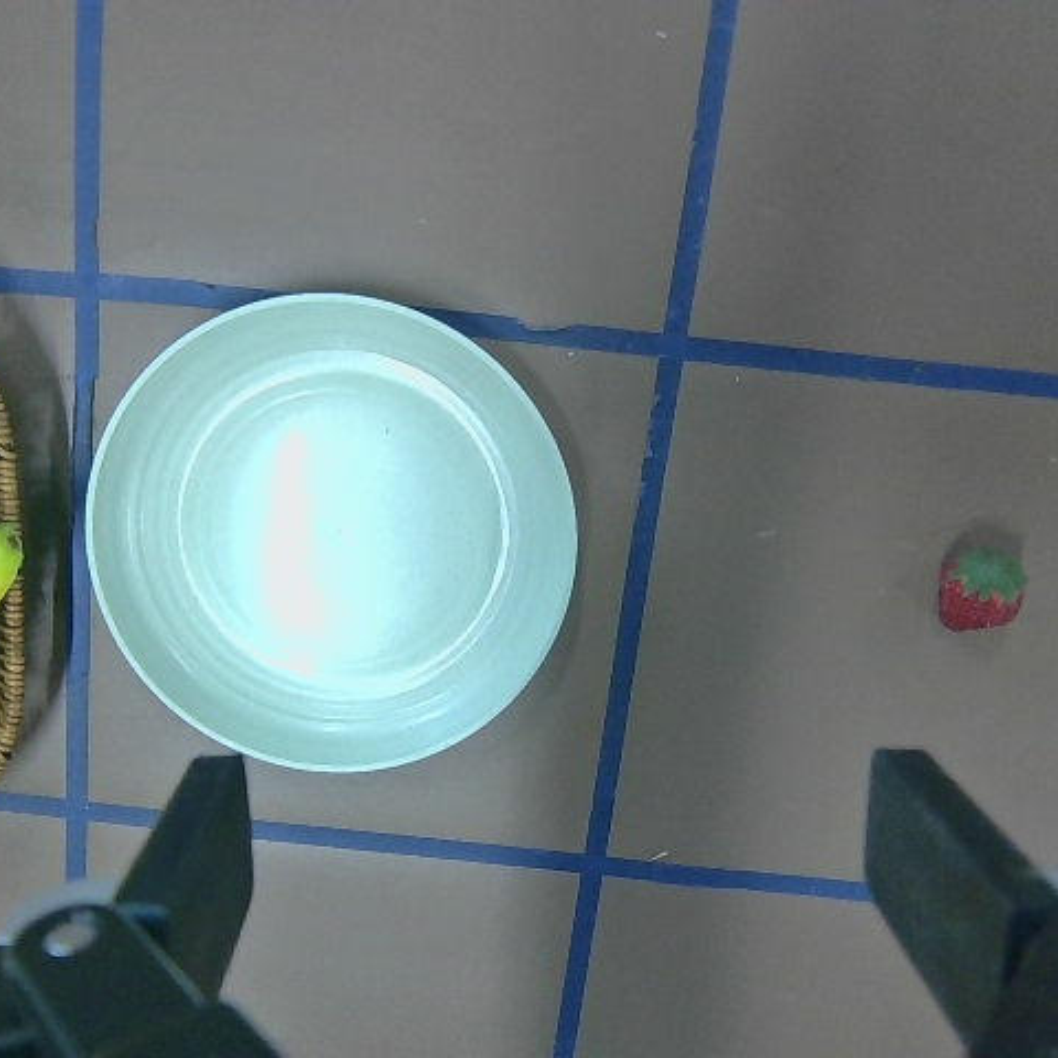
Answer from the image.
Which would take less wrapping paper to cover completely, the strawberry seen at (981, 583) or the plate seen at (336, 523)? the strawberry
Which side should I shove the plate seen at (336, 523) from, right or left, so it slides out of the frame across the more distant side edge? left
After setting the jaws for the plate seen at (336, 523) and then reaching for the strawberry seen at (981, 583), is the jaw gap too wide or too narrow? too wide
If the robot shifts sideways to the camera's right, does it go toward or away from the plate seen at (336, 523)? away from
